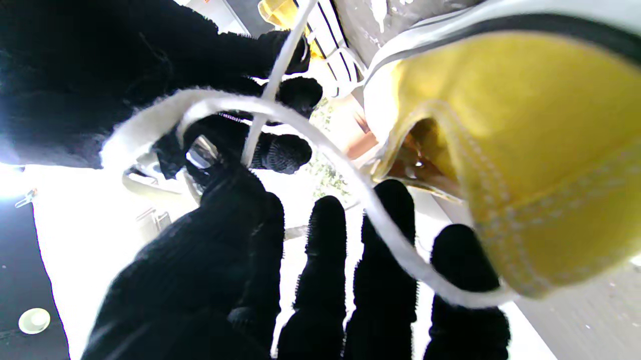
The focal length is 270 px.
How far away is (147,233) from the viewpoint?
727 millimetres

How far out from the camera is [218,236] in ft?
0.220

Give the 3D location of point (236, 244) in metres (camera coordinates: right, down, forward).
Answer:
(-0.019, 0.013, 0.069)

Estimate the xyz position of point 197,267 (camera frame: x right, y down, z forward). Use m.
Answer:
(-0.026, 0.016, 0.062)

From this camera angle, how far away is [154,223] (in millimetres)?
724

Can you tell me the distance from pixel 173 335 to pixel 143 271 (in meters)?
0.015

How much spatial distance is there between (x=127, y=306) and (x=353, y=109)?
600 millimetres

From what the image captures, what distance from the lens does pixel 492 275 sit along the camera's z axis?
79 mm

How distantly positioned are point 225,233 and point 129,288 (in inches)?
0.88

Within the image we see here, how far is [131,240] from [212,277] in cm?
83.7

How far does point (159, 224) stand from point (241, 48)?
2.258 feet

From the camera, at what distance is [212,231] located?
6.7 centimetres

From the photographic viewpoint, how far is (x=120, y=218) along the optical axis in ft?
2.534

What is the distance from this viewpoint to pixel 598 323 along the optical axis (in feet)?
0.606

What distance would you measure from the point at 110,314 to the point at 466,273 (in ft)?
0.296

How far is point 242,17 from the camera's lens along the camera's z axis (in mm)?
739

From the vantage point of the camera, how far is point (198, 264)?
0.062 metres

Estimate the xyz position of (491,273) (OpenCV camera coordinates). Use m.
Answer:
(0.053, 0.023, 0.080)
